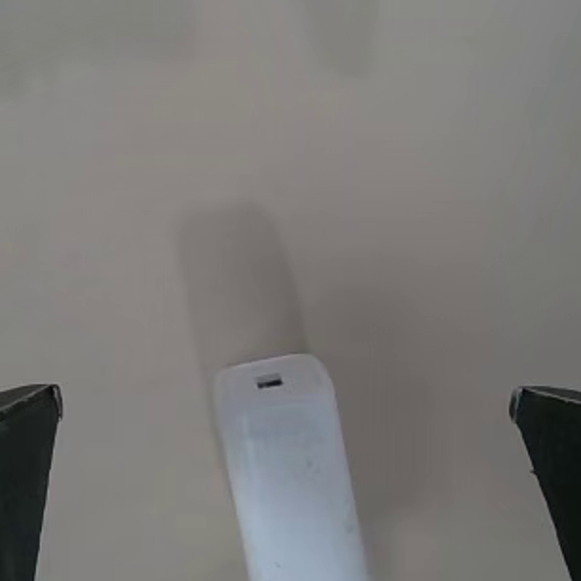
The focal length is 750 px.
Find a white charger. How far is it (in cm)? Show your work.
Location: (277, 404)
Edge pixels: (239, 520), (353, 499)
Span in the image = √((353 - 239)² + (520 - 499)²) = 116 px
True span ≈ 2.3 cm
Depth = focal length × true span / span in the image = 750 × 2.3 / 116 = 14.9 cm
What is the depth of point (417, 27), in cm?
17.3
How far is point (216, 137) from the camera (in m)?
0.173
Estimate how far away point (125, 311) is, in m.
0.177
